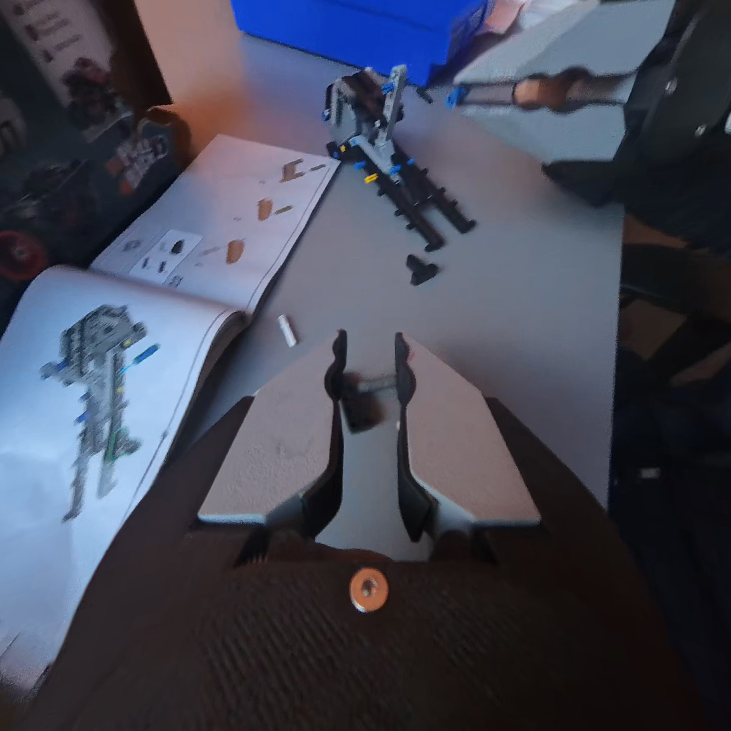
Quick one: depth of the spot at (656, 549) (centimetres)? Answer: 21.4 centimeters
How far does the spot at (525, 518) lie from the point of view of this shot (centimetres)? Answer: 6.3 centimeters
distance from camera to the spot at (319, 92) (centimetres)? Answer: 36.6 centimeters
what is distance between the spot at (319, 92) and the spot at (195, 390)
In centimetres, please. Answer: 37.5 centimeters
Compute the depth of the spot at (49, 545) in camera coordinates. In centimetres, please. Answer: 16.0 centimeters
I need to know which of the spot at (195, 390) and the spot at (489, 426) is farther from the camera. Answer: the spot at (195, 390)
